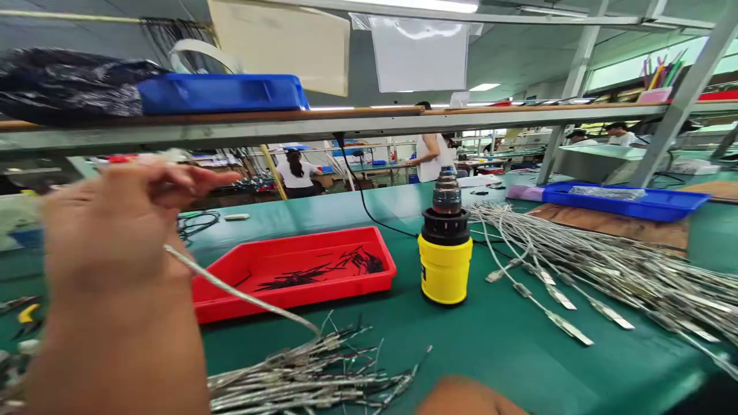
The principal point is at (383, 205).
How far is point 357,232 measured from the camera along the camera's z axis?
0.522m

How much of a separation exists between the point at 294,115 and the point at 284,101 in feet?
0.095

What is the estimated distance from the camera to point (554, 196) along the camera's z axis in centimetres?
76.2

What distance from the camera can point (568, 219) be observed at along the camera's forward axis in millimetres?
609

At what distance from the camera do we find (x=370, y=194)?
2.432 metres

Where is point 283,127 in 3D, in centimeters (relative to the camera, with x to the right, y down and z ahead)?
(-19.9, -20.7, 36.0)

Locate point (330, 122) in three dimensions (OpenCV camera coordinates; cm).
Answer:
(-11.0, -22.9, 37.5)

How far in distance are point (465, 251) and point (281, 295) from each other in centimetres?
29.6

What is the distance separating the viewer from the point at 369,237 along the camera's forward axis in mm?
526

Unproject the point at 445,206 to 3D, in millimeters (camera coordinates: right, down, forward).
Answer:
(85, 2, 246)

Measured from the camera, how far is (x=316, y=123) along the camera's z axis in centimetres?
36.4

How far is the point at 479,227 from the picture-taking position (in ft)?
1.859

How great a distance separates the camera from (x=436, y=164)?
5.115ft

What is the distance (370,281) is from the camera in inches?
12.33
